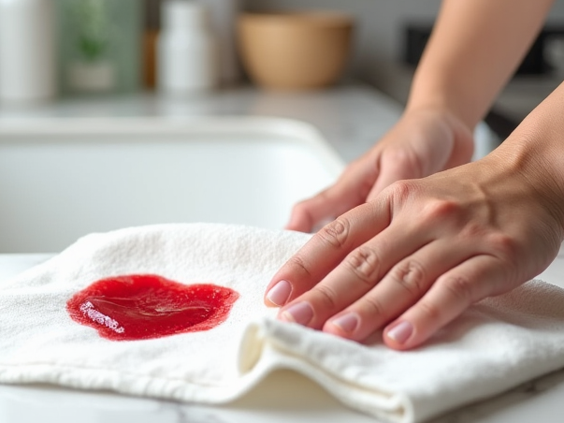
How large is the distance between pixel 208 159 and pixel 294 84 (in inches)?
15.8

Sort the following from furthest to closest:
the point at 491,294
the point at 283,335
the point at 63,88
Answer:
the point at 63,88, the point at 491,294, the point at 283,335

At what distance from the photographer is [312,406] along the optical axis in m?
0.51

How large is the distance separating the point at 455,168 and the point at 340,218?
8cm

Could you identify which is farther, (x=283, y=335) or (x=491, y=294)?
(x=491, y=294)

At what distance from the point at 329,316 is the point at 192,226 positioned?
163mm

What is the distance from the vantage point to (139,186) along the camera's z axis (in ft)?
4.55

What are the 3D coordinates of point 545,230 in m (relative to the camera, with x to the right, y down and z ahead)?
(0.17, 0.01, 0.62)

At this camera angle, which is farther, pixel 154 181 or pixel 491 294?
pixel 154 181

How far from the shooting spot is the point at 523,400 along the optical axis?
0.53 meters

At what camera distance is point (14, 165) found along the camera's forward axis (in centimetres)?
138

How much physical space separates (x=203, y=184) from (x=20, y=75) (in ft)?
1.27

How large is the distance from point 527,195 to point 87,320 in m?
0.29

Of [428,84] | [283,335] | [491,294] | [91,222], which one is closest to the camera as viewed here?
[283,335]

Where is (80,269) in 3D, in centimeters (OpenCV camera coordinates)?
(-14, 4, 68)

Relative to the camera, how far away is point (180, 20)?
167cm

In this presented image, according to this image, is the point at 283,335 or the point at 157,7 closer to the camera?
the point at 283,335

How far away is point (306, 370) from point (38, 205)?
935 mm

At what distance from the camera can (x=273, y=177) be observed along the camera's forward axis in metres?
1.40

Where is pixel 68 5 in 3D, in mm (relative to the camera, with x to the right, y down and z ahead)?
(-356, -344, 1639)

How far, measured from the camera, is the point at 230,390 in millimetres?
504

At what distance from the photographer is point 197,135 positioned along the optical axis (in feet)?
4.64

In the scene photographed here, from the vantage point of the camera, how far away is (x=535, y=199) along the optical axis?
632 mm
